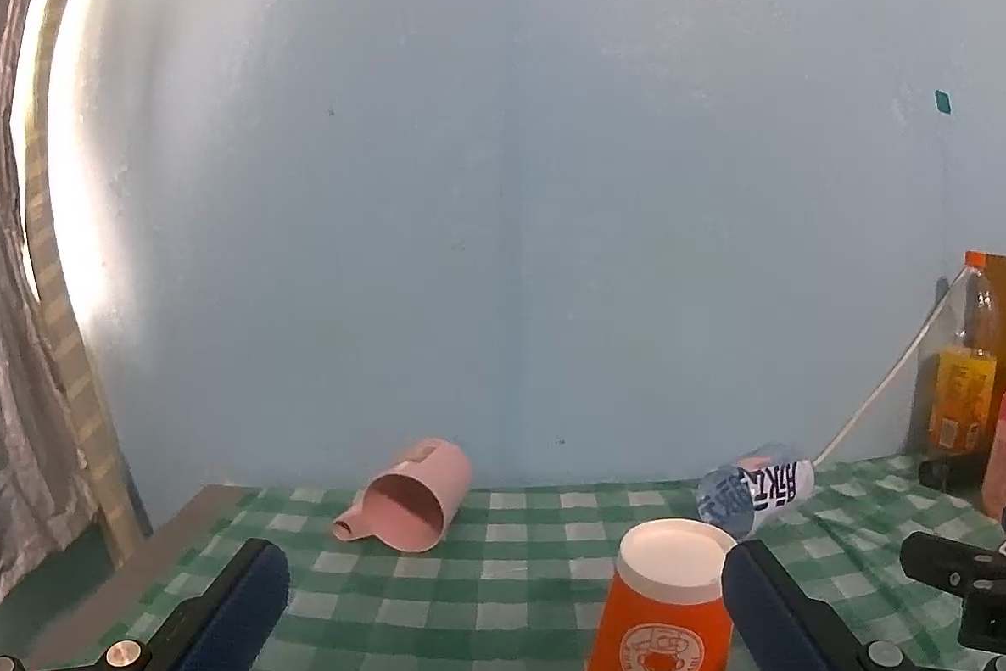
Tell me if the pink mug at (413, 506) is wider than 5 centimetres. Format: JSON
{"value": true}
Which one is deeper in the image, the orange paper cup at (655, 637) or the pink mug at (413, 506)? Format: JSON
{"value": "pink mug"}
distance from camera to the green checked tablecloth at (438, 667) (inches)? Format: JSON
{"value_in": 11.5}
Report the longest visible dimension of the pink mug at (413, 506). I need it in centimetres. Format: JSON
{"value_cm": 11.2}
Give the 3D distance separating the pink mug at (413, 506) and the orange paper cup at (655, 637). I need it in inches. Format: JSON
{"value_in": 10.8}
